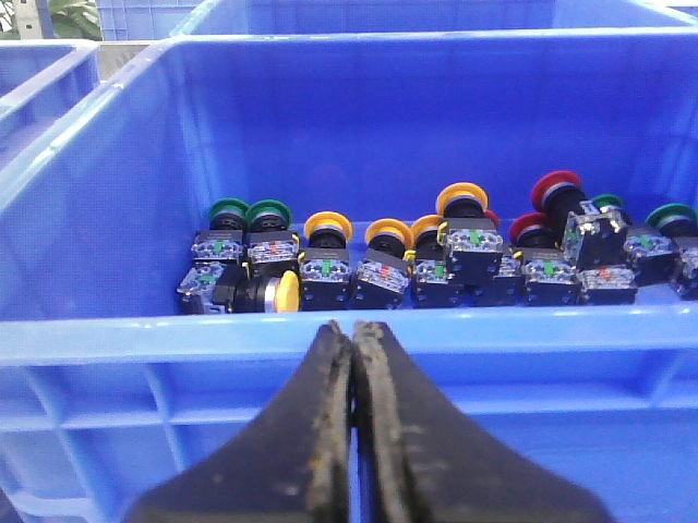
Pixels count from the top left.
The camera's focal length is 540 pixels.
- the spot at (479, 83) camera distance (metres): 0.396
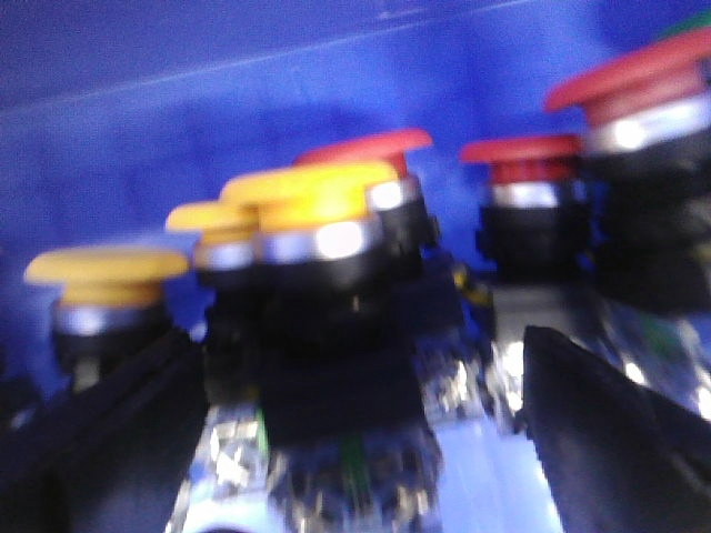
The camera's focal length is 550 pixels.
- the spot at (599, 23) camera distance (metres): 0.181
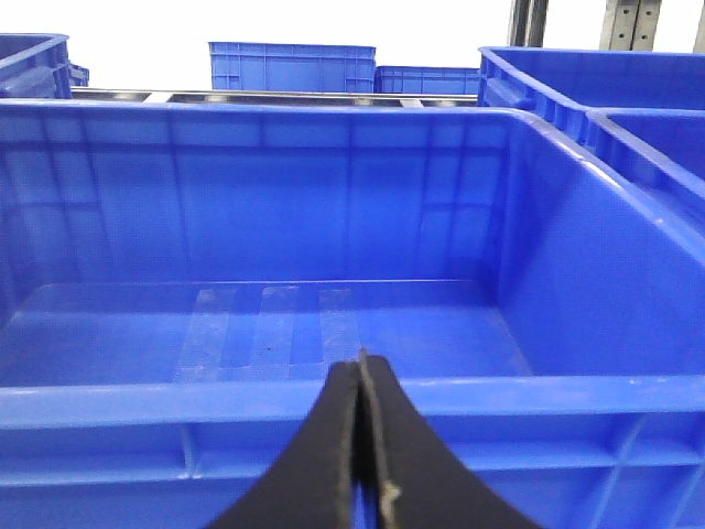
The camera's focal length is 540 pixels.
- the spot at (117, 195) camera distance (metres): 0.422
